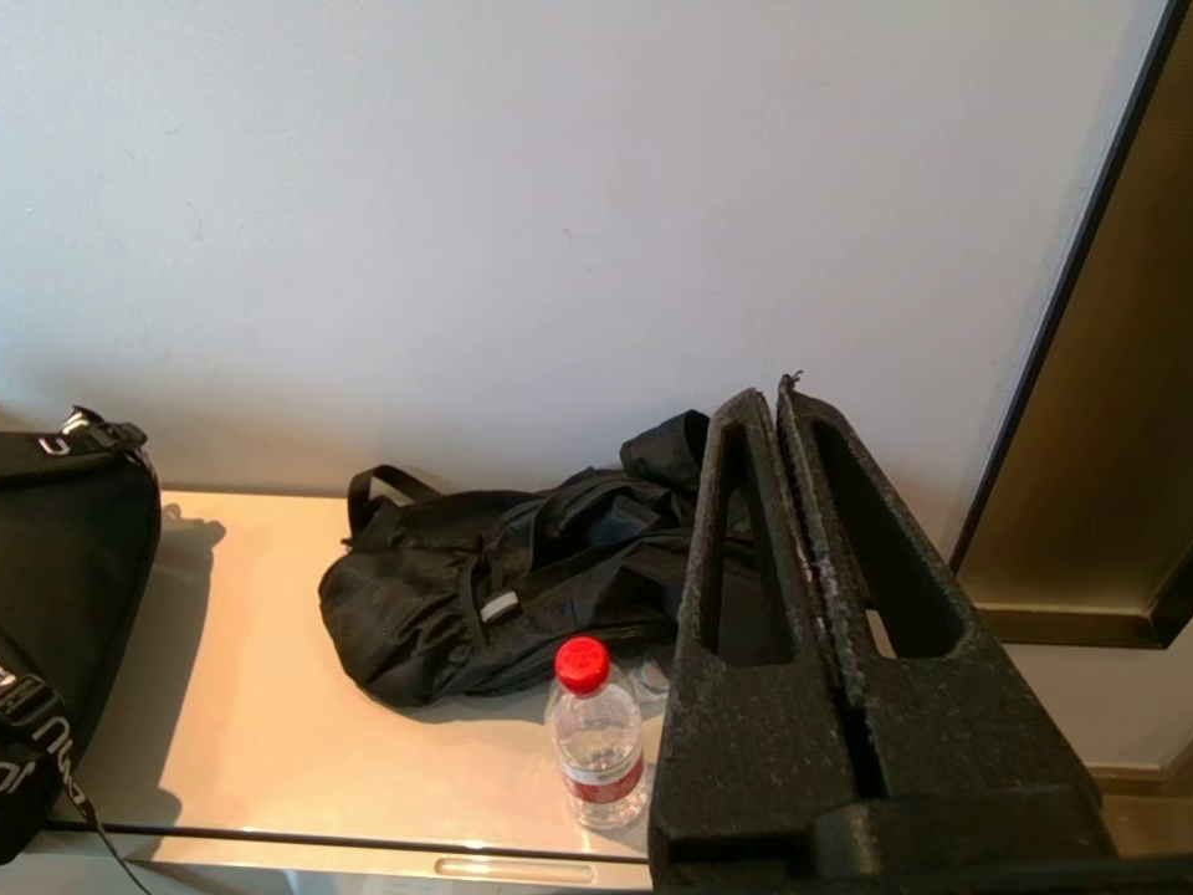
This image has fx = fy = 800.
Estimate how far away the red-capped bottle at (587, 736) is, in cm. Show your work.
Physical span ≈ 5.7 cm
Endpoints: (556, 746), (643, 721)
Apparent span = √((643 - 556)² + (746 - 721)²) = 91 px
Distance = focal length × physical span / apparent span = 800 × 5.7 / 91 = 50.1 cm
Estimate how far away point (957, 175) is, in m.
0.55
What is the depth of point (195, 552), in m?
0.79
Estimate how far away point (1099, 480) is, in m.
0.80
